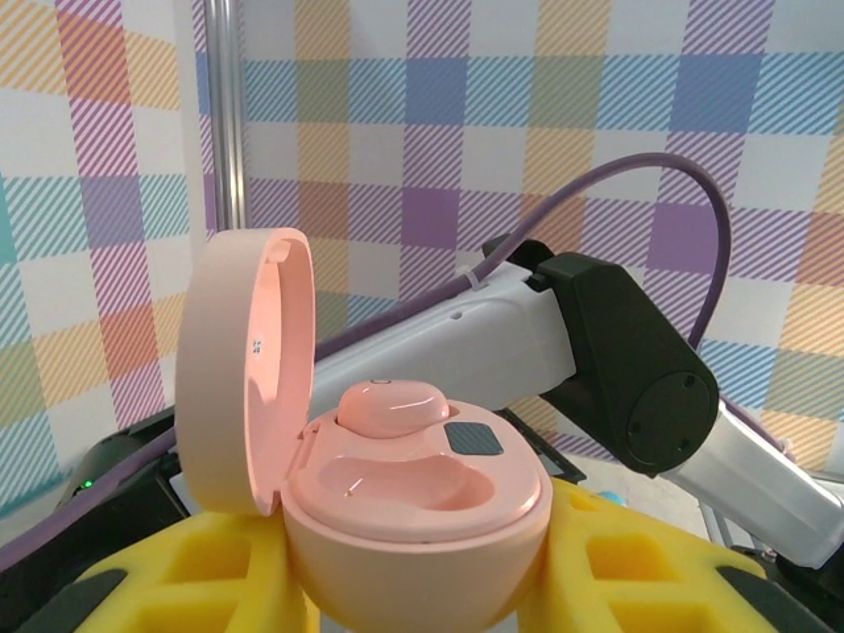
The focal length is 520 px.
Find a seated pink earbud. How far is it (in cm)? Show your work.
Position in the image: (379, 409)
Edge pixels: (339, 409), (449, 409)
Span in pixels = 449 - 339 = 110 px
True span ~ 2.0 cm
Distance from the camera = focal length * true span / span in pixels = 520 * 2.0 / 110 = 9.5 cm
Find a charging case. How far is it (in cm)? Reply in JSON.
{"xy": [417, 530], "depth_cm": 6.0}
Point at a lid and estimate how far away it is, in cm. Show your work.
Position in the image: (230, 462)
Edge pixels: (237, 512), (251, 230)
Span in pixels = sqrt((251 - 237)**2 + (512 - 230)**2) = 282 px
True span ~ 3.8 cm
Distance from the camera = focal length * true span / span in pixels = 520 * 3.8 / 282 = 7.0 cm
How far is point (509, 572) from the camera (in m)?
0.07
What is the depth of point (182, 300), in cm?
80.1
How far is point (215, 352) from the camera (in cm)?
6.2
